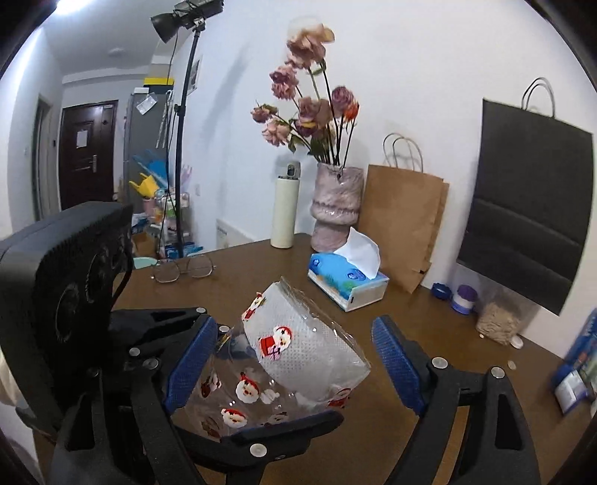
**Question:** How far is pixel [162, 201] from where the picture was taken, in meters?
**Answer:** 1.583

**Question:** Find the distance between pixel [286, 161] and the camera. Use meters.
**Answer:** 0.829

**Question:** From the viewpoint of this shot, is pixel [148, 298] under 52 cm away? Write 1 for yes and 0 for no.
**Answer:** 1

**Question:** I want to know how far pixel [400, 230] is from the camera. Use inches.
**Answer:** 19.2

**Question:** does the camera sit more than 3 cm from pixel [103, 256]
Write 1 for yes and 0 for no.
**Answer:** 1

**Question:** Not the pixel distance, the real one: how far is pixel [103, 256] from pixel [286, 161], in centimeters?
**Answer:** 83.4

